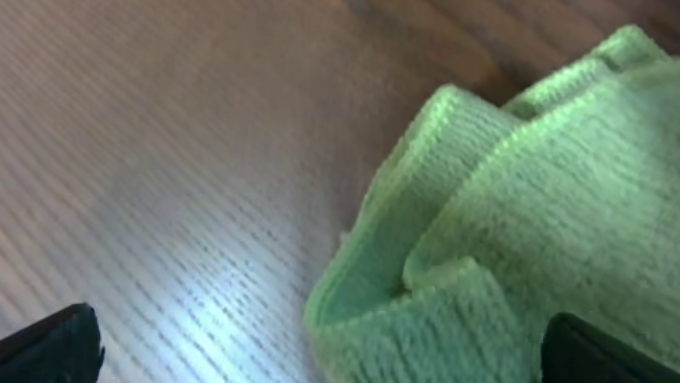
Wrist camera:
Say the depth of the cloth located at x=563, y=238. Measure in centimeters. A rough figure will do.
12 cm

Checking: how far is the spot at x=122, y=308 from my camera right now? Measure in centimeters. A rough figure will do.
18 cm

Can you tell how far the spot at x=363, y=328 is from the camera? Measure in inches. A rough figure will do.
4 in

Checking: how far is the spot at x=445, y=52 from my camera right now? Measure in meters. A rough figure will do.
0.17 m

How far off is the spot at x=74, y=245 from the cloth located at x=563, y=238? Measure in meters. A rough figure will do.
0.18 m

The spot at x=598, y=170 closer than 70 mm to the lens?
No

